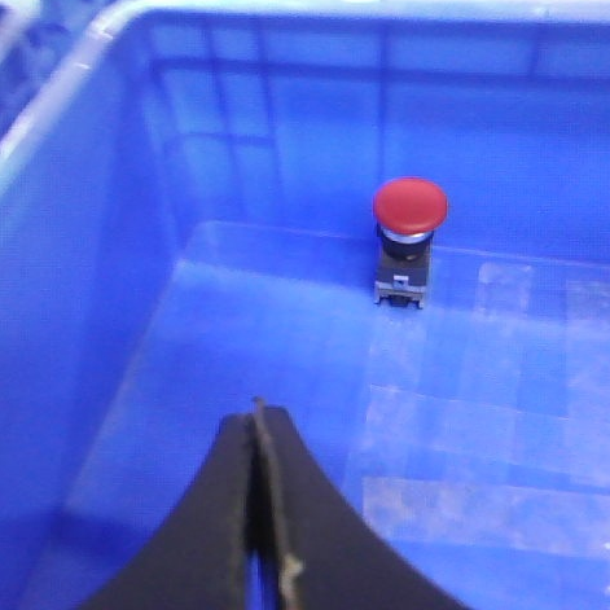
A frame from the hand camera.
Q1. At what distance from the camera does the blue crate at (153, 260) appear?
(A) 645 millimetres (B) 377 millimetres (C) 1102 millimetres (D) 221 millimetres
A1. B

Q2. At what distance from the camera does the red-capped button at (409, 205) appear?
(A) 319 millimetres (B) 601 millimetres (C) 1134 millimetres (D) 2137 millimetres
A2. A

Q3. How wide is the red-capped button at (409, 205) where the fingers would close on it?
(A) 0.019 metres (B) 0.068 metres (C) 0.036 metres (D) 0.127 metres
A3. C

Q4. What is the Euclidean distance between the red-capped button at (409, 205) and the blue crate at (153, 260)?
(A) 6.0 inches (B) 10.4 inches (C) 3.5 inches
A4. A

